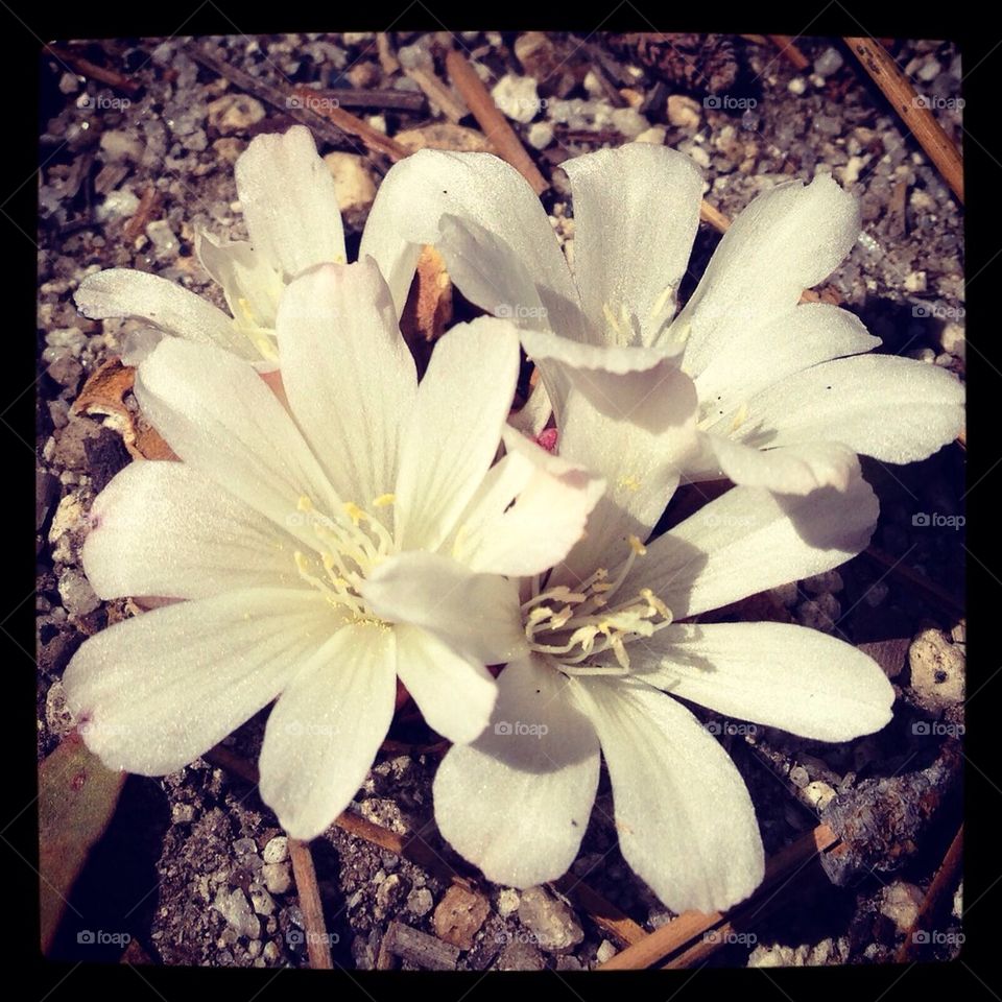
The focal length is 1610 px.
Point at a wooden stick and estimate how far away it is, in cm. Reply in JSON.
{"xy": [717, 919], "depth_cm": 13.2}
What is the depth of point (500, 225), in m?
0.126
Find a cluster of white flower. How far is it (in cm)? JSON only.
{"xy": [522, 540], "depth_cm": 11.2}
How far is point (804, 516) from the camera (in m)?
0.123
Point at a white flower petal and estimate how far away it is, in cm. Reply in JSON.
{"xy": [190, 674], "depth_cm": 11.8}
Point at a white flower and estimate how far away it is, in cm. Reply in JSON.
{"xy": [723, 327], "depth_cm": 13.3}
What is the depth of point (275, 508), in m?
0.122
